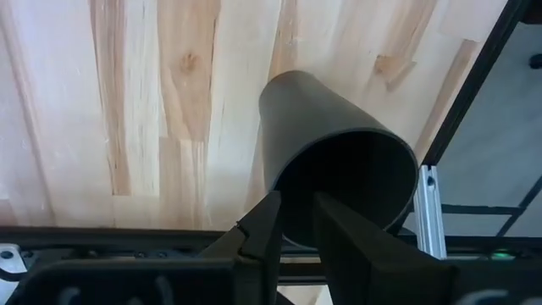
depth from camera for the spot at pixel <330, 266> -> 3.2 inches.
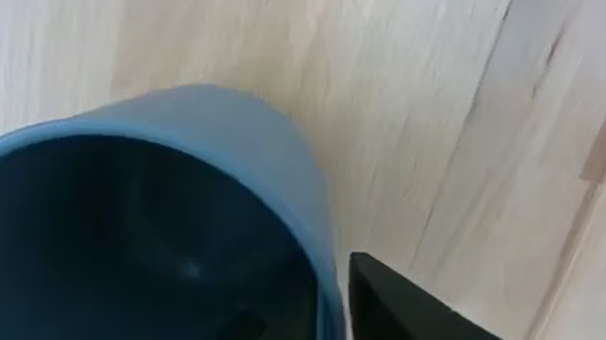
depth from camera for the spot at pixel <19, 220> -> 4.5 inches.
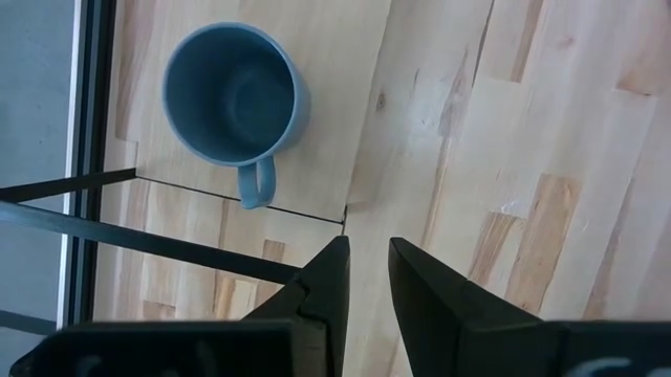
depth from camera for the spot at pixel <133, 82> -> 13.5 inches.
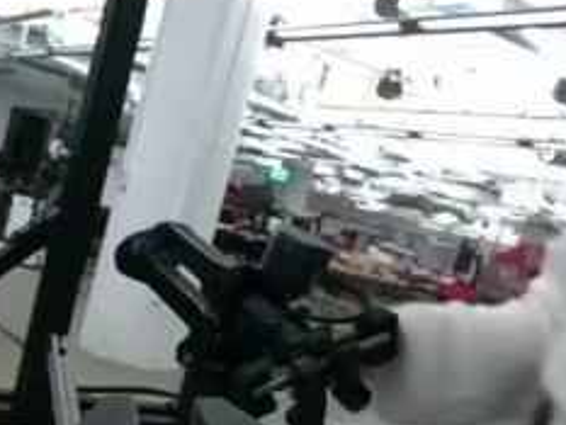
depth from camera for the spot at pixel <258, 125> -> 218.5 inches.
